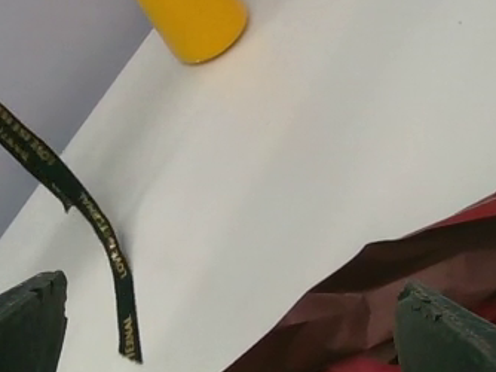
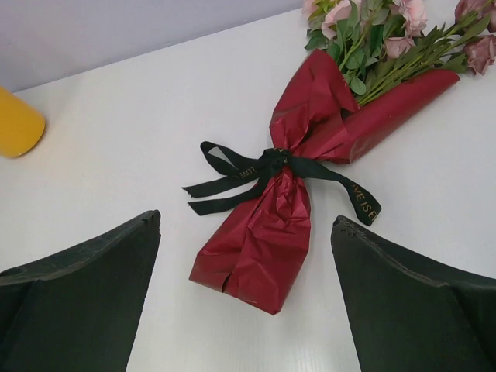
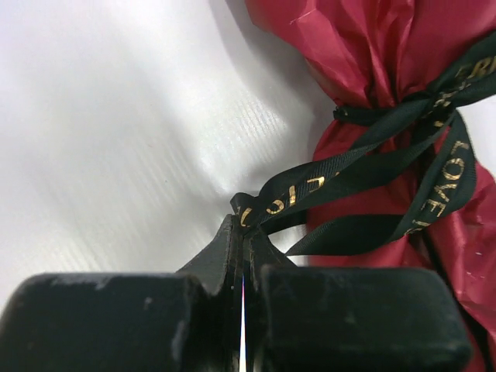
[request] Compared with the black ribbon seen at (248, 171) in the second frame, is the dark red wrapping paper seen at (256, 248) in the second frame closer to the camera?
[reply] yes
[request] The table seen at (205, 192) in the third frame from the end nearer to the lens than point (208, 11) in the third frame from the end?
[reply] yes
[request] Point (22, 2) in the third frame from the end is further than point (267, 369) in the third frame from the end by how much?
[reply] I'd say 443 mm.
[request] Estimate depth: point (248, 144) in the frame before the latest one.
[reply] It's about 483 mm away.
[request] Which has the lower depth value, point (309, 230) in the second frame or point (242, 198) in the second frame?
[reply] Point (309, 230) in the second frame is nearer the lens.
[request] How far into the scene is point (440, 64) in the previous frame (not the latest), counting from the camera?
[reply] The camera is 417 mm from point (440, 64) in the previous frame (not the latest).
